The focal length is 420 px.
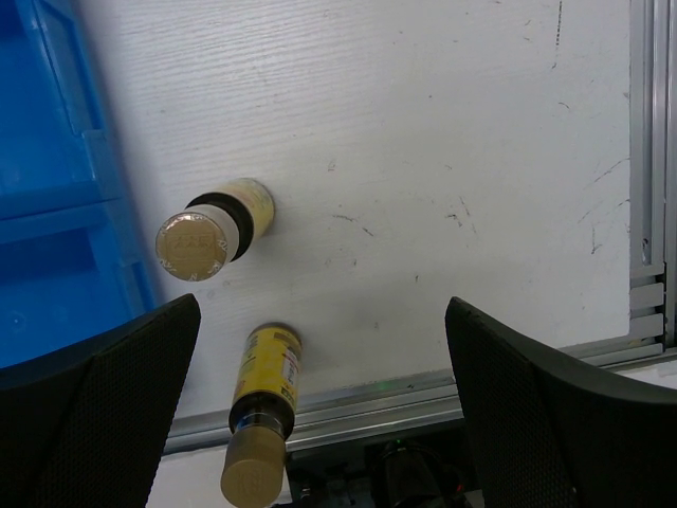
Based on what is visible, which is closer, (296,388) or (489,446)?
(489,446)

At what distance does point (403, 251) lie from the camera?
32.4 cm

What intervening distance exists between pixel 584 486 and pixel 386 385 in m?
0.290

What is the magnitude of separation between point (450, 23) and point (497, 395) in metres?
0.278

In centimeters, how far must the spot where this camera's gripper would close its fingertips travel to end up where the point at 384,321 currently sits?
19.5

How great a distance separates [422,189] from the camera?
0.315 metres

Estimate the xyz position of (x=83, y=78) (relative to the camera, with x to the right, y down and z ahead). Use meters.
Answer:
(-0.158, -0.112, 0.253)

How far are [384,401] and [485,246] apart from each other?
15.5 centimetres

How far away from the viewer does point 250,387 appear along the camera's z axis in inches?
9.36

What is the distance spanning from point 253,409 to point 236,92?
211 mm

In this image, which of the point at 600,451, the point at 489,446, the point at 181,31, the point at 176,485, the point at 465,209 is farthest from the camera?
the point at 176,485

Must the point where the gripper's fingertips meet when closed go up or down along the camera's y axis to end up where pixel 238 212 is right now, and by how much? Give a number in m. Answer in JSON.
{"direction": "up", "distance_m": 0.040}

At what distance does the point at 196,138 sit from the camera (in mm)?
294

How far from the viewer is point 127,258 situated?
0.874ft

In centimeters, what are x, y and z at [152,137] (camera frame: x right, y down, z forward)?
(-13.2, -8.7, 29.2)

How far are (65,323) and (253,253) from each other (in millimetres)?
154

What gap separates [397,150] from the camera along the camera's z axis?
1.006 ft

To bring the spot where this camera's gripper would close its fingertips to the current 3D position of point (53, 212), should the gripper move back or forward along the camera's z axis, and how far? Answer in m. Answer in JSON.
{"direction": "forward", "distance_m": 0.073}

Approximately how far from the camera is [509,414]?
0.308 ft

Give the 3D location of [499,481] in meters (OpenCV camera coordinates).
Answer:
(0.039, 0.054, 0.100)

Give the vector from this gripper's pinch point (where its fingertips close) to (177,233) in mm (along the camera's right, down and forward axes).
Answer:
(-56, -27, 9)

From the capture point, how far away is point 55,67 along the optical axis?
0.233 meters

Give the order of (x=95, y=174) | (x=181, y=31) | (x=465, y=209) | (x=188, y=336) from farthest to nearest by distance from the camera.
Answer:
(x=465, y=209), (x=181, y=31), (x=95, y=174), (x=188, y=336)

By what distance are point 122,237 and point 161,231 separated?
12.5 cm

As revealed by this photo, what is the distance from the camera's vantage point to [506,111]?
306 millimetres

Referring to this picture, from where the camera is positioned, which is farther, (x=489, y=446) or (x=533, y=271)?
(x=533, y=271)
